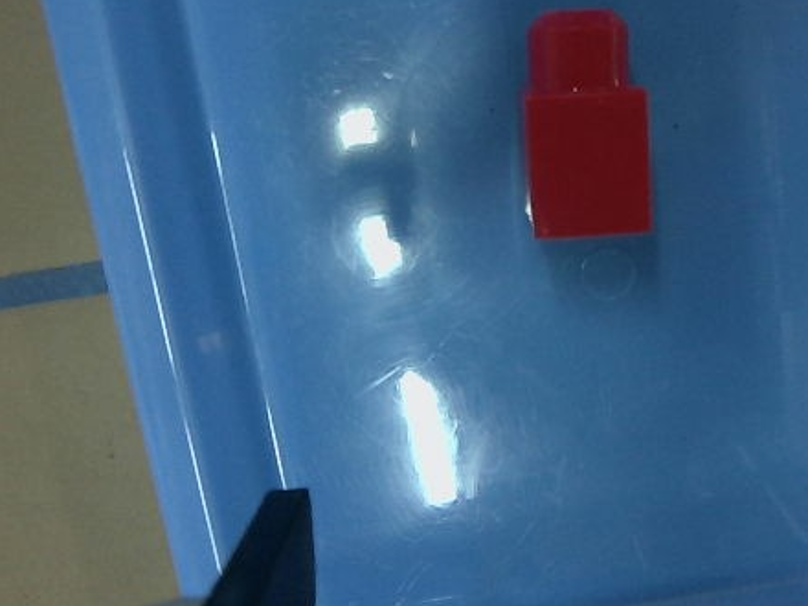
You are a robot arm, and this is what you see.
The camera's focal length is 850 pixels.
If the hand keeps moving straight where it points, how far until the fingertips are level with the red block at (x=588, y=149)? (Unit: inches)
2.4 inches
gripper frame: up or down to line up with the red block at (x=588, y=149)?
up
